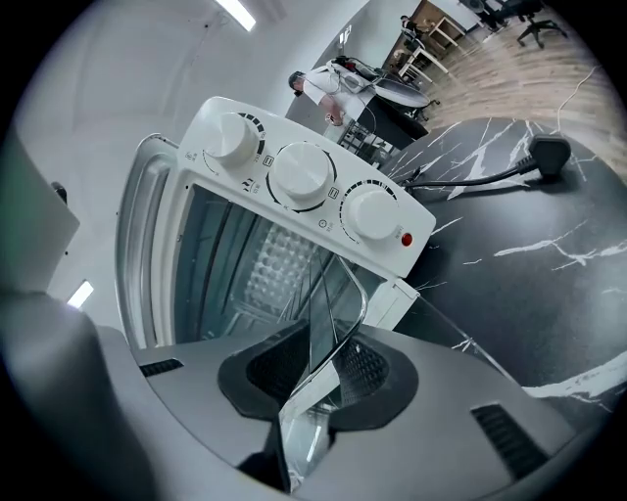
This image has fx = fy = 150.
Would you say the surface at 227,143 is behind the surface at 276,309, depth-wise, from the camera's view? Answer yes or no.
No
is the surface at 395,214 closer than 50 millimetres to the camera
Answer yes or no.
No
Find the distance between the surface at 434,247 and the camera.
It's about 141 millimetres away.
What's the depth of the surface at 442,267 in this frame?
The camera is 122 millimetres from the surface at 442,267.
